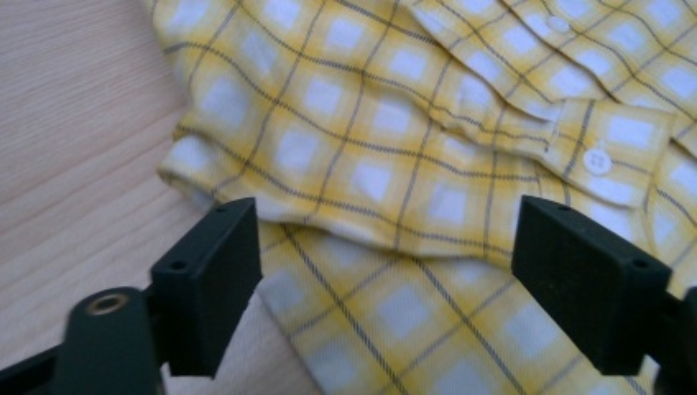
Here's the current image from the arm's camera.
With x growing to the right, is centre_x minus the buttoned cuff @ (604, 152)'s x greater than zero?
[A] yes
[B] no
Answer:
[B]
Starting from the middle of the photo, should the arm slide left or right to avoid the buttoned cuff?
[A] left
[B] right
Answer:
[A]
